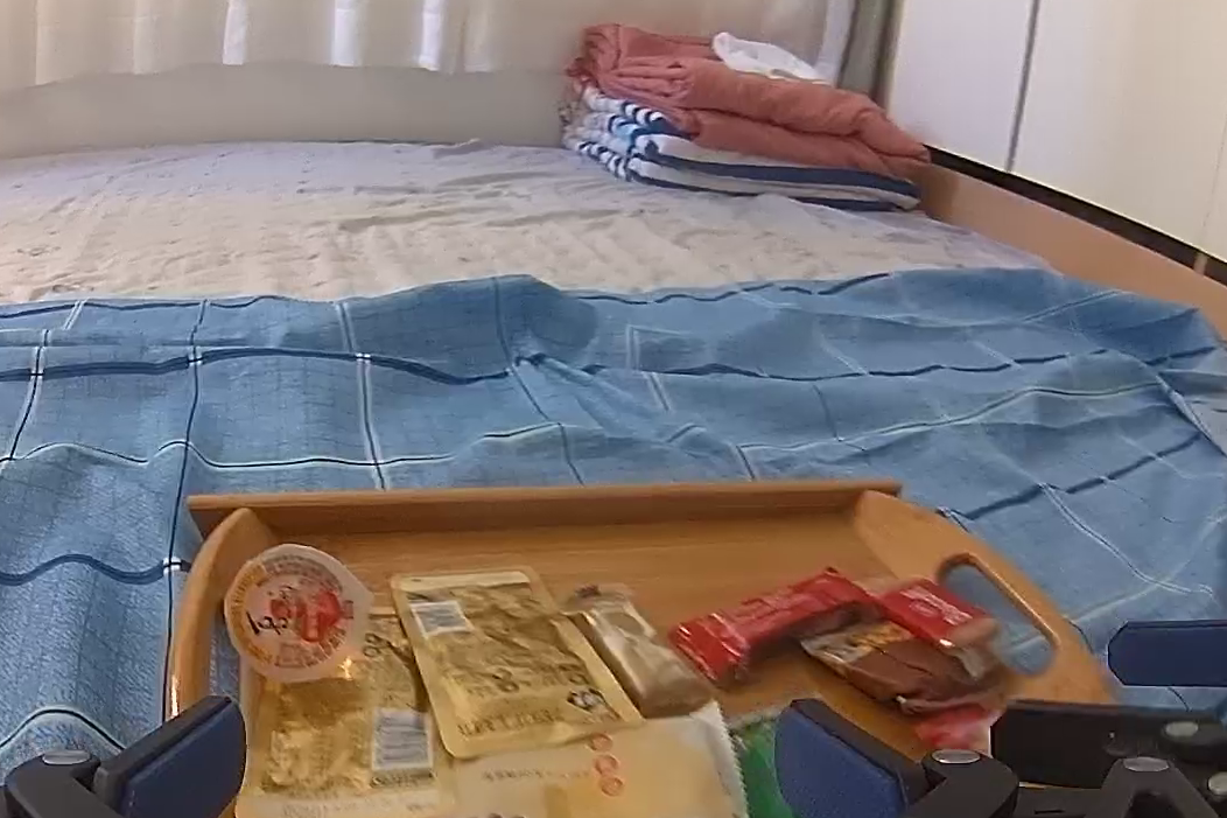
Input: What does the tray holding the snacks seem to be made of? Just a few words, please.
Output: Light brown wood
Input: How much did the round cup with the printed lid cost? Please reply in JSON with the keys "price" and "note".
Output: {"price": null, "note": "The photo doesn't show what the cup cost, so I can't tell."}
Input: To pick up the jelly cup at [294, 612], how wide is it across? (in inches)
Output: 2.0 inches.
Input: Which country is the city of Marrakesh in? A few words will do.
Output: Morocco
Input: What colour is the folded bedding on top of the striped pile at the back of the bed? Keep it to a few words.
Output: Dusty pink or coral
